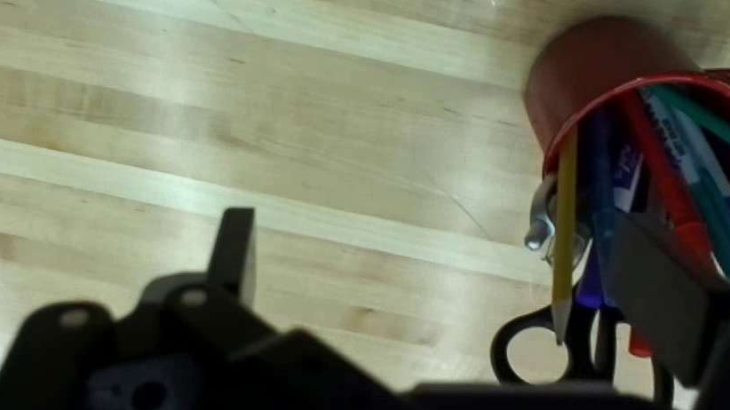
I'd like to know the distance between the red mug at (605, 62) and the yellow pencil at (564, 233).
1: 9 centimetres
2: 17 centimetres
1
What's the range from the camera to the yellow pencil at (564, 233)?
1: 27 centimetres
2: 14 centimetres
1
From the viewpoint of this shot, is the red mug at (605, 62) under 57 centimetres away?
1: Yes
2: No
1
Which one is deeper in the image, pixel (369, 272) or pixel (431, 124)?
1: pixel (369, 272)
2: pixel (431, 124)
1
